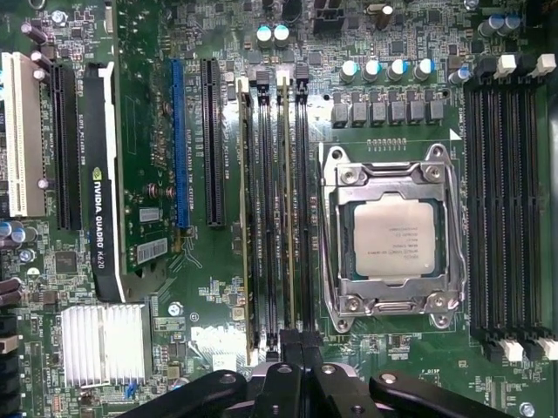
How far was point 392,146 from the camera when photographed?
19.1 centimetres

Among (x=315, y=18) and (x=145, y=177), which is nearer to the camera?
(x=145, y=177)

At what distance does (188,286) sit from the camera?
0.19 metres

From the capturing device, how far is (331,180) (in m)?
0.19

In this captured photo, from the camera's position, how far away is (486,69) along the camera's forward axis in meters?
0.17

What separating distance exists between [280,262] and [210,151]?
7.2cm

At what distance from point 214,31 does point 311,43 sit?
55mm

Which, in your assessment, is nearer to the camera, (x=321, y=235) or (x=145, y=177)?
(x=145, y=177)

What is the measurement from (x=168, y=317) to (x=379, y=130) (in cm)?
15.7

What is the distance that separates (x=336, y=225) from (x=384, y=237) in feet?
0.09

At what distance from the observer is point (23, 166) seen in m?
0.18

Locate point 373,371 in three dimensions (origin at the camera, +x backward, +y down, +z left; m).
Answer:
(-0.193, 0.089, -0.054)

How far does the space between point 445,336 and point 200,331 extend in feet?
0.45

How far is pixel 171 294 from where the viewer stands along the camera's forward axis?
19.3 cm

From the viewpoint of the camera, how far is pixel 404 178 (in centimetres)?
18.6

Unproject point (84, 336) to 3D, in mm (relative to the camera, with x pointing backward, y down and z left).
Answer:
(-183, 66, 103)

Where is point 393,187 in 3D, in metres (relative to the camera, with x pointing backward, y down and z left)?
(-0.185, -0.014, -0.062)

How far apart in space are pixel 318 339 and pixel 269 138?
10.7 centimetres

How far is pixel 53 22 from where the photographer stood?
0.19 m

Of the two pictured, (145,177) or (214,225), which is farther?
(214,225)

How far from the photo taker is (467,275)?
19.2 cm
